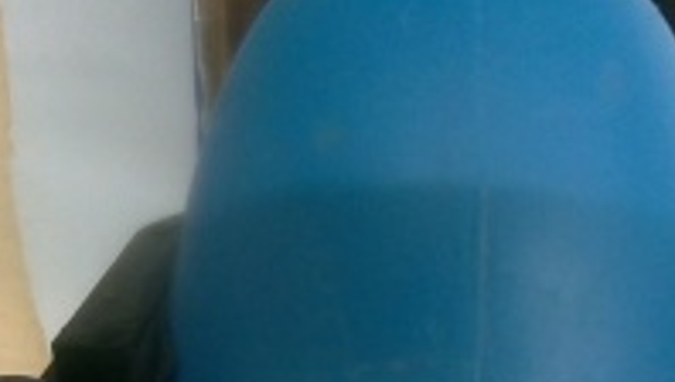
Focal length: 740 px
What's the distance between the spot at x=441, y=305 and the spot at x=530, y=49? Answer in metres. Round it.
~0.03 m
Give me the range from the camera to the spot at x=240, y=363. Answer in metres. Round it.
I'd say 0.07 m.
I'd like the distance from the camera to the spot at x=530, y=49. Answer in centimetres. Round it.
It's roughly 8 cm from the lens.
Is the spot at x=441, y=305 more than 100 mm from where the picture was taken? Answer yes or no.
No.
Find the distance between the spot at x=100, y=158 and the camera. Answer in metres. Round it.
That's 0.33 m.
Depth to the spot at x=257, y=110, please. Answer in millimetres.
79 mm from the camera.
